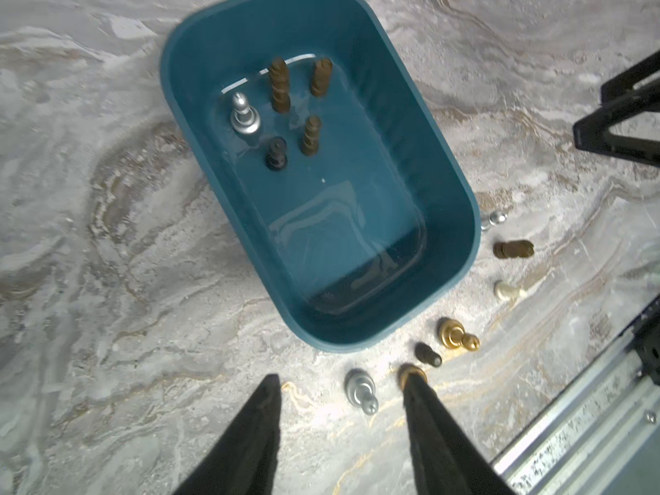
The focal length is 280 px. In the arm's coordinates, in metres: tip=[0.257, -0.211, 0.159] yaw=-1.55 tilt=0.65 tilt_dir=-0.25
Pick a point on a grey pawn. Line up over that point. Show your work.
Grey pawn: pixel (360, 387)
Spot straight below the gripper: (320, 341)
Gap right in the image ≈ 0.040 m
Gap up in the image ≈ -0.046 m
Image right, in the arm's axes = (cos(yaw), sin(yaw)) = (cos(-1.55), sin(-1.55)) = (0.021, -1.000)
Image up, in the arm's axes = (-sin(yaw), cos(yaw)) = (1.000, 0.021)
Move = gap right × image right + gap up × image up = 0.040 × (0.021, -1.000) + (-0.046) × (1.000, 0.021) = (-0.045, -0.041) m
Target = tip + move = (0.257, -0.211) + (-0.045, -0.041) = (0.212, -0.252) m
Distance to move = √((-0.045)² + (-0.041)²) = 0.061 m
Lined up already (within 0.02 m)? 0.061 ≥ 0.02, so no
